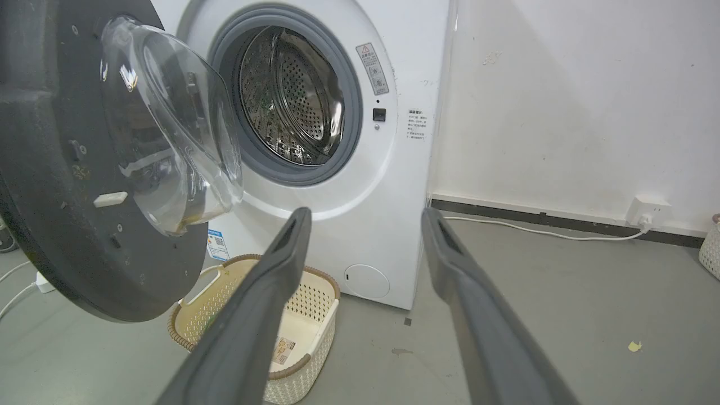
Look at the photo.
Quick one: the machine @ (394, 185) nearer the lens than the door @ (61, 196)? No
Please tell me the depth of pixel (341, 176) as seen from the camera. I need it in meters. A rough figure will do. 0.56 meters
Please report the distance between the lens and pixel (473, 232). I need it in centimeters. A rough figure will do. 99 centimeters
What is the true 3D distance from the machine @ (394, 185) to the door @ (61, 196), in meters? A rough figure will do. 0.43 meters
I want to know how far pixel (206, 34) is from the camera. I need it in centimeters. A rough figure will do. 52 centimeters
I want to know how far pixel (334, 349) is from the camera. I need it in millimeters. 613 millimeters
